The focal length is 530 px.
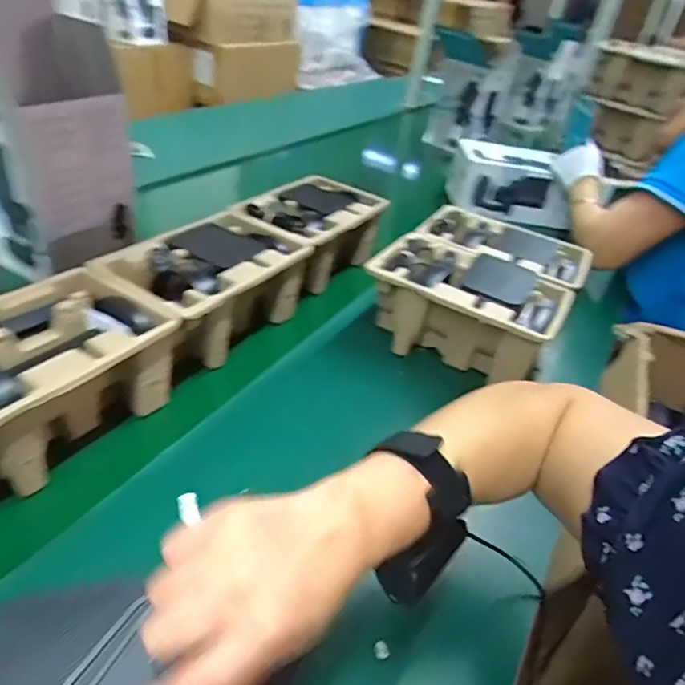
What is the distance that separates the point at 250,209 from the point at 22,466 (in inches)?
16.88

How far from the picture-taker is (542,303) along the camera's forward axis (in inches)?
25.23

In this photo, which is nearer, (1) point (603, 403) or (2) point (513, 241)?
(1) point (603, 403)

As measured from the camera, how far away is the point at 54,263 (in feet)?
2.182

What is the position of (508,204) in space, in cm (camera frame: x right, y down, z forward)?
(33.8, -28.2, 107.2)

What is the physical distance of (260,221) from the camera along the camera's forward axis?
2.314 ft

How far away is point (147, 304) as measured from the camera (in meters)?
0.520

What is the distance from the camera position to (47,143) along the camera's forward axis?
59.2 cm

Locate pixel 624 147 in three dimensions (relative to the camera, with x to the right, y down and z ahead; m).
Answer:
(0.727, -0.501, 1.355)

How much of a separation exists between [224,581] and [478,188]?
3.280 feet

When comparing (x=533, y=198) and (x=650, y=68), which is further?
(x=650, y=68)

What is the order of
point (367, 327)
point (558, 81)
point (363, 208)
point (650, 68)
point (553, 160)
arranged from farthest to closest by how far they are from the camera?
point (558, 81) → point (650, 68) → point (553, 160) → point (363, 208) → point (367, 327)

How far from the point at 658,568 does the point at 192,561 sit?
8.67 inches

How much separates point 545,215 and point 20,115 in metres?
0.910

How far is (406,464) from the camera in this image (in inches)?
12.34

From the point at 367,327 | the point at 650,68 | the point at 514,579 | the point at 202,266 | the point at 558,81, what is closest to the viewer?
the point at 514,579

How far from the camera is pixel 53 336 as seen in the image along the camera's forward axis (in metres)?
0.508

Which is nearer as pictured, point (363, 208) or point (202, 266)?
point (202, 266)

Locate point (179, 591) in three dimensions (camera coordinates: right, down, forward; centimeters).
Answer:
(-7.4, 11.4, 24.0)

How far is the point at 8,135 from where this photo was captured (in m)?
0.592

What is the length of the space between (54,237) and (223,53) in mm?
1875

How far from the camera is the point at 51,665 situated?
1.115ft

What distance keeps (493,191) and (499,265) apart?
1.675ft
